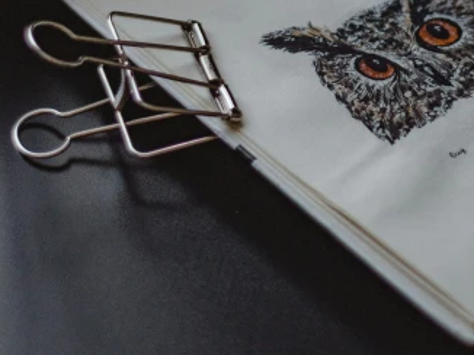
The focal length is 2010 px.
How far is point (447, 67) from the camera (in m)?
0.591
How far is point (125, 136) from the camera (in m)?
0.563
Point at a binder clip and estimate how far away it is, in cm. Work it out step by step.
Location: (128, 86)
Edges: (15, 124), (221, 74)
Apparent size = √((221 − 15)² + (124 − 74)²) = 212 px
True size ≈ 6.1 cm
Depth = focal length × true size ÷ apparent size = 2010 × 6.1 ÷ 212 = 57.8 cm
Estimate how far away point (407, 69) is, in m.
0.590
